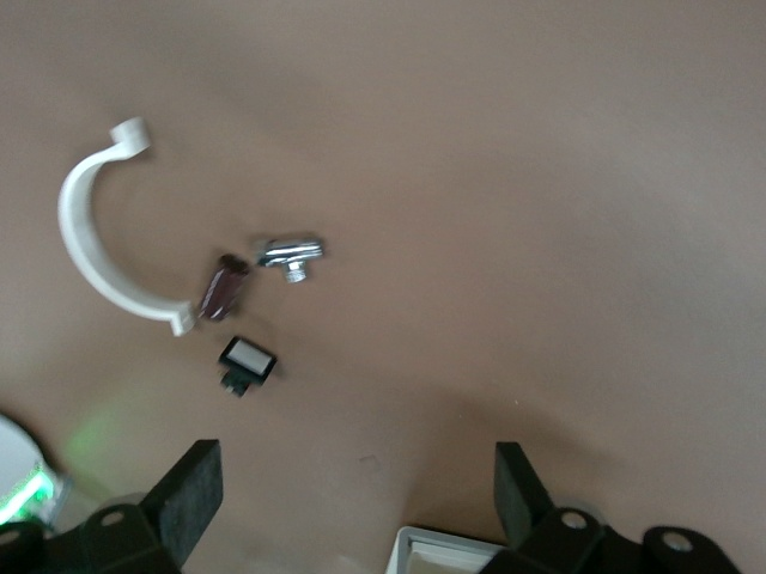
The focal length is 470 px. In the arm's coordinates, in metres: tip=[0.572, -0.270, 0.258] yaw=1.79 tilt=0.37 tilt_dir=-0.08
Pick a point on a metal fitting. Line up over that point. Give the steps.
Metal fitting: at (292, 254)
Spot straight below the gripper: (407, 234)
Gap right in the image: about -0.100 m
Gap up in the image: about -0.015 m
Image right, in the arm's axes = (cos(yaw), sin(yaw)) = (cos(1.79), sin(1.79)) = (-0.217, 0.976)
Image up, in the arm's axes = (-sin(yaw), cos(yaw)) = (-0.976, -0.217)
Move = gap right * image right + gap up * image up = -0.100 * (-0.217, 0.976) + (-0.015) * (-0.976, -0.217) = (0.036, -0.094) m
Goal = tip + move = (0.572, -0.270) + (0.036, -0.094) = (0.608, -0.364) m
Length of the move = sqrt(0.036^2 + (-0.094)^2) = 0.101 m
Lined up before the move (within 0.02 m)? 0.101 >= 0.02, so no
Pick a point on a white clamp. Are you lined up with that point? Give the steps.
White clamp: at (77, 226)
Spot straight below the gripper: (407, 234)
Gap right in the image: about -0.304 m
Gap up in the image: about 0.006 m
Image right, in the arm's axes = (cos(yaw), sin(yaw)) = (cos(1.79), sin(1.79)) = (-0.217, 0.976)
Image up, in the arm's axes = (-sin(yaw), cos(yaw)) = (-0.976, -0.217)
Move = gap right * image right + gap up * image up = -0.304 * (-0.217, 0.976) + 0.006 * (-0.976, -0.217) = (0.060, -0.298) m
Goal = tip + move = (0.572, -0.270) + (0.060, -0.298) = (0.632, -0.568) m
Length of the move = sqrt(0.060^2 + (-0.298)^2) = 0.304 m
Lined up (within 0.02 m)? 0.304 >= 0.02, so no
